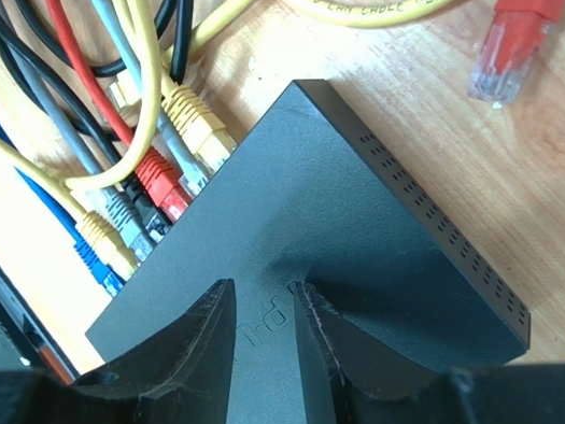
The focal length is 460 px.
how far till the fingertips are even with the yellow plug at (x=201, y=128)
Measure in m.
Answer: roughly 0.050 m
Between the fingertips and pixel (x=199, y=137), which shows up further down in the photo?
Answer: the fingertips
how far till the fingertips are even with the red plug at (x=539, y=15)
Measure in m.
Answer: roughly 0.036 m
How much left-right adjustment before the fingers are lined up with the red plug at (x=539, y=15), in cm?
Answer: 6.9 cm right
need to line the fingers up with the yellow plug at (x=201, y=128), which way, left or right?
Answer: left
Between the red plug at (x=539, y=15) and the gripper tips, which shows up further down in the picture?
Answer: the gripper tips
